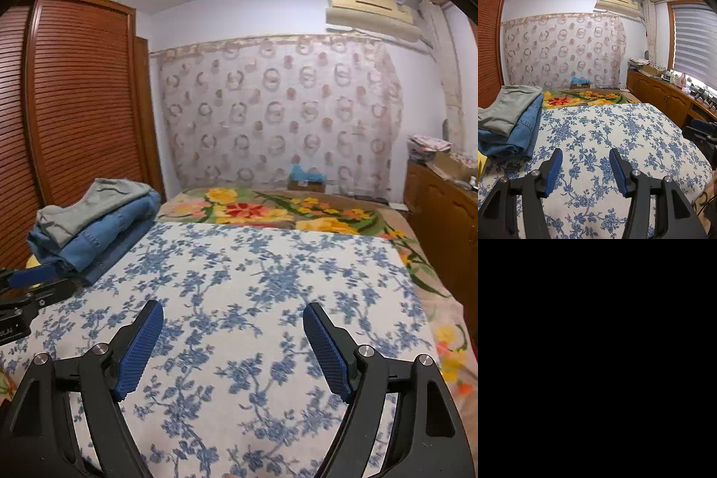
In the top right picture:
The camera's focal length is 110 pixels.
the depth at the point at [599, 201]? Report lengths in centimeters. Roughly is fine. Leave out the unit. 17
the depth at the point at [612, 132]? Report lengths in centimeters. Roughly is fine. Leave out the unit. 34
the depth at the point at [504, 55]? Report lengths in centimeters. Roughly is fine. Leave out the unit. 128
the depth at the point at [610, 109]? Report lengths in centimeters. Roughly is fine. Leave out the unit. 46
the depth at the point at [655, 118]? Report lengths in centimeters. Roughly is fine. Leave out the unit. 43
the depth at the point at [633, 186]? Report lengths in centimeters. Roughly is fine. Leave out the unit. 6
